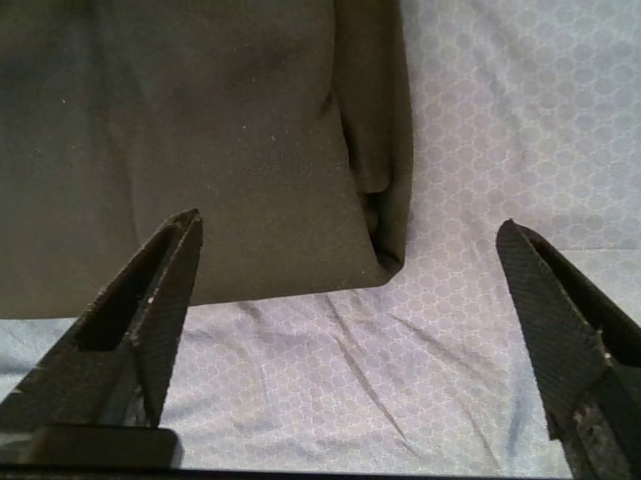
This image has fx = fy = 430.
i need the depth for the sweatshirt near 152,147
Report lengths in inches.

The depth is 6.9 in.

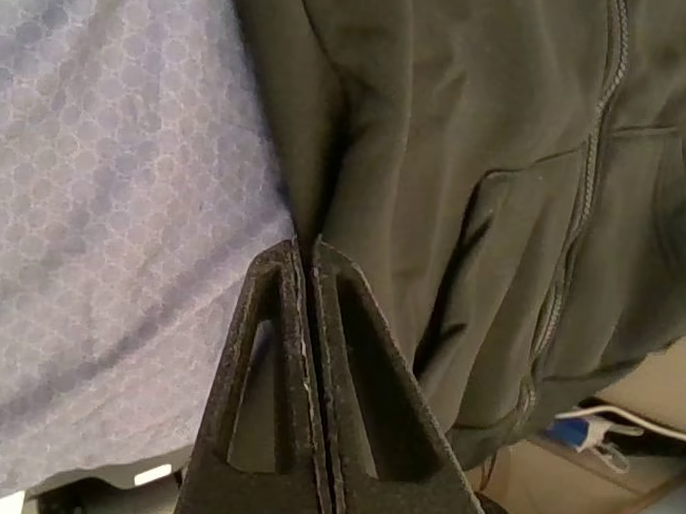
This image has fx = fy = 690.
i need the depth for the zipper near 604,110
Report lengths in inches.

The depth is 14.9 in.

